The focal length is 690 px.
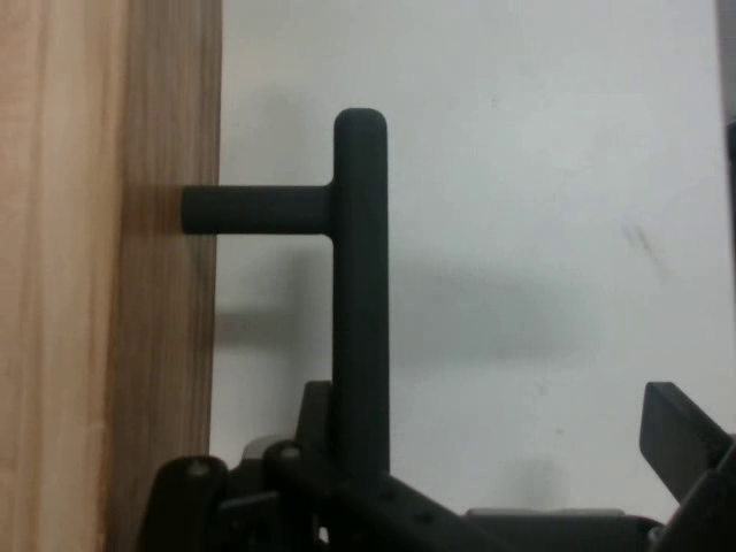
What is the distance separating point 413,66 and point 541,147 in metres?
0.06

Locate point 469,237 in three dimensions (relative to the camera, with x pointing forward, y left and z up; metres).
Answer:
(0.270, -0.039, 0.015)

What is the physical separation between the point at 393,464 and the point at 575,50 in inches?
7.05

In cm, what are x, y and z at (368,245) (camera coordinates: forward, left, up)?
(15.6, 0.0, 0.7)

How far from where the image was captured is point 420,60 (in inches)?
11.04

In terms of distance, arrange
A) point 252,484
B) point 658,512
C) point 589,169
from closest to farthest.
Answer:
point 252,484
point 658,512
point 589,169

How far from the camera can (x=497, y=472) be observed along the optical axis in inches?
10.08

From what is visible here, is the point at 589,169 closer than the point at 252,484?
No

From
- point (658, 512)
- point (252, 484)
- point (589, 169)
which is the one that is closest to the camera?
point (252, 484)

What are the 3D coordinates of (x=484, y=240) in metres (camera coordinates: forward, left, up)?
(0.270, -0.045, 0.013)

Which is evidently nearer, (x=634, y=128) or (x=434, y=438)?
(x=434, y=438)

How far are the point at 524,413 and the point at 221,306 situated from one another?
120 mm

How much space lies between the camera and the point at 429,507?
4.11 inches

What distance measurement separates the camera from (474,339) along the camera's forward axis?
0.26 meters

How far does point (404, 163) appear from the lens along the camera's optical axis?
27.3cm

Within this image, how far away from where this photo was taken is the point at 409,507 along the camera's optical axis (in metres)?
0.10

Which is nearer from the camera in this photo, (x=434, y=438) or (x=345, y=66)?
(x=434, y=438)

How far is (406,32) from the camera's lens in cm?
28.2

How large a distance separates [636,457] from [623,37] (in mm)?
166

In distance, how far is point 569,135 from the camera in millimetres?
278

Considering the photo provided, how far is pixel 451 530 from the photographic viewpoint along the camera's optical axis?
98mm

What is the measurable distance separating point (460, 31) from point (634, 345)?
14.2cm

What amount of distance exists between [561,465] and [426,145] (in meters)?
0.13
